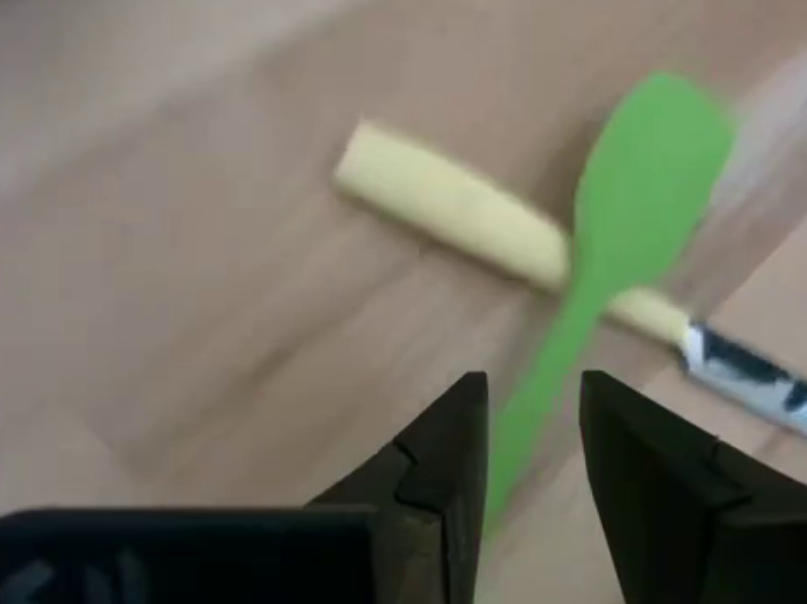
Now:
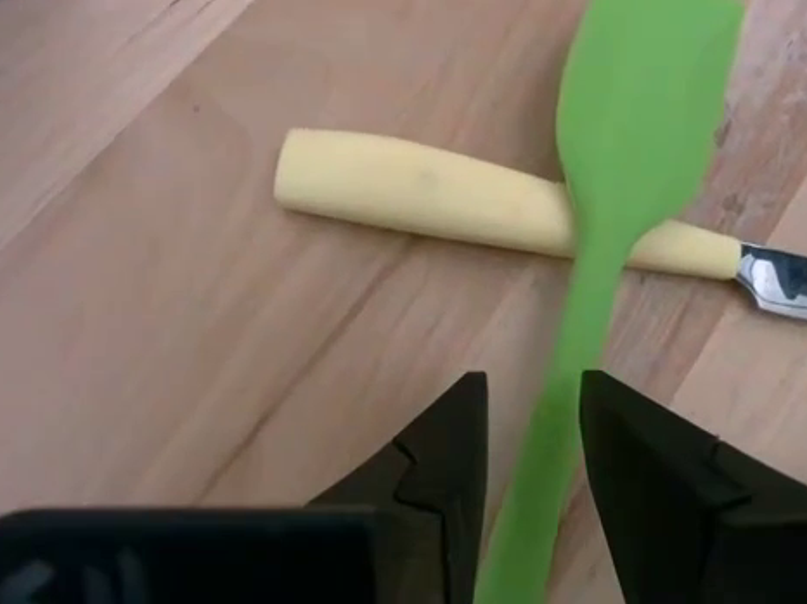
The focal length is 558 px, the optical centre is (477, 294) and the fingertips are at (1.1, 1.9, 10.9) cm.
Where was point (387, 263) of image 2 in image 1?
[402, 260]
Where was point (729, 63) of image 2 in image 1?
[720, 179]
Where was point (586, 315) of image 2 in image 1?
[563, 346]
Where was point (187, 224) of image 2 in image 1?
[251, 181]
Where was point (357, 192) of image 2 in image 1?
[408, 193]
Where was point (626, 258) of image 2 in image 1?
[604, 307]
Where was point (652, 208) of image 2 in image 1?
[635, 270]
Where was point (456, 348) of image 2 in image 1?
[443, 347]
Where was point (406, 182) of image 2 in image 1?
[449, 195]
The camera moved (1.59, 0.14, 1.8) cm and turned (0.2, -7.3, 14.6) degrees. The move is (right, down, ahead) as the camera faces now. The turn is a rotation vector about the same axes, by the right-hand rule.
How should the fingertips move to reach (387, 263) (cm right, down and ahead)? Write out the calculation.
In image 1: (402, 260)
Lens distortion: small
Corrected for the turn = (402, 260) rotated by (-0.2, 7.3, -14.6) degrees = (467, 273)
Disparity in x = 467 - 387 = 80 px
Pixels from centre = 467 - 477 = -10 px
Depth = (focal length · move right - pixels from centre · move ahead) / disparity = (558 · 1.59 - (-10) · 1.8) / 80 = (887.22 - (-18)) / 80 = 905.22 / 80 = 11.3 cm
Right of the camera = (x - centre x) · depth / focal length = (387 - 477) · 11.3 / 558 = -1.8 cm
Down from the camera = (y - centre y) · depth / focal length = (263 - 294) · 11.3 / 558 = -0.6 cm
Offset = (right, down, depth) - fingertips = (-1.8, -0.6, 11.3) - (1.1, 1.9, 10.9) = (-2.9, -2.5, 0.4) cm
Would closing now pinch that exact spot? no
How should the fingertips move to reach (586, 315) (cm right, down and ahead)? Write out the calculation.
In image 1: (563, 346)
Lens distortion: small
Corrected for the turn = (563, 346) rotated by (-0.2, 7.3, -14.6) degrees = (648, 316)
Disparity in x = 648 - 586 = 62 px
Pixels from centre = 648 - 477 = 171 px
Depth = (focal length · move right - pixels from centre · move ahead) / disparity = (558 · 1.59 - 171 · 1.8) / 62 = (887.22 - 307.8) / 62 = 579.42 / 62 = 9.3 cm
Right of the camera = (x - centre x) · depth / focal length = (586 - 477) · 9.3 / 558 = 1.8 cm
Down from the camera = (y - centre y) · depth / focal length = (315 - 294) · 9.3 / 558 = 0.4 cm
Offset = (right, down, depth) - fingertips = (1.8, 0.4, 9.3) - (1.1, 1.9, 10.9) = (0.7, -1.5, -1.6) cm
Would closing now pinch that exact spot? no
